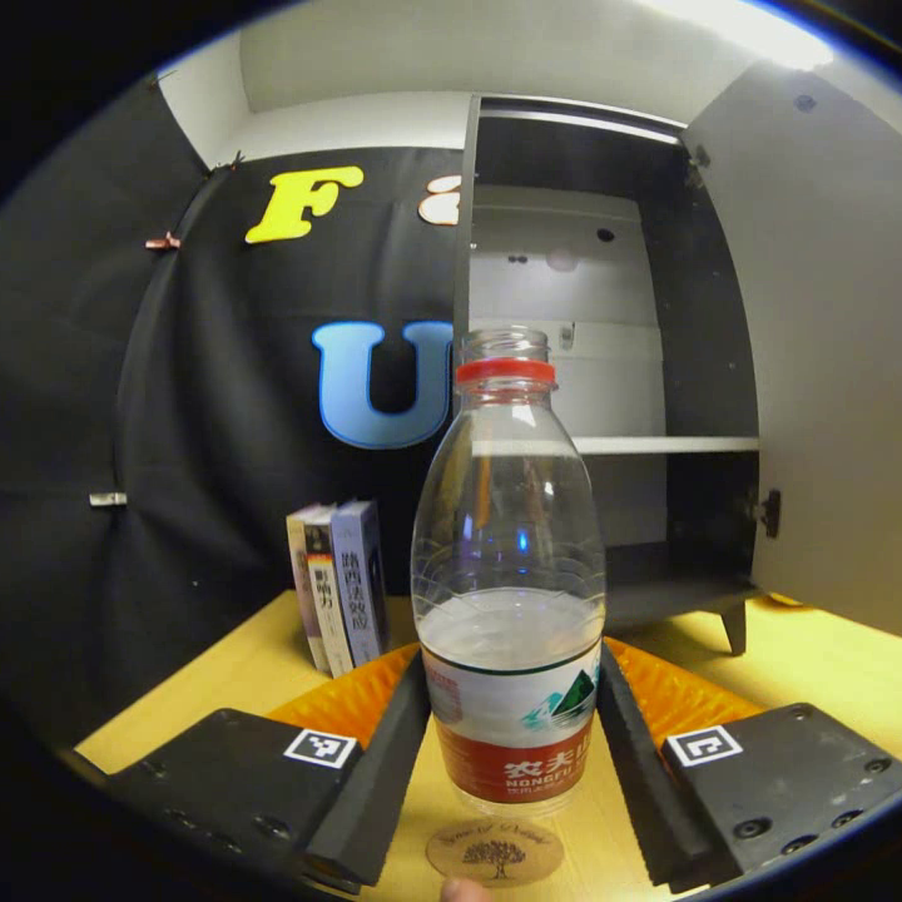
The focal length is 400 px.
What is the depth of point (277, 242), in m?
0.731
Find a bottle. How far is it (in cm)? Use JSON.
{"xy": [509, 589], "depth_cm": 9.8}
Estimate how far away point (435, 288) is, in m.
0.818
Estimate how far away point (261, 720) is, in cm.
6.5
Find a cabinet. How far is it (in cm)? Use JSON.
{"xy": [588, 363], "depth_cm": 66.8}
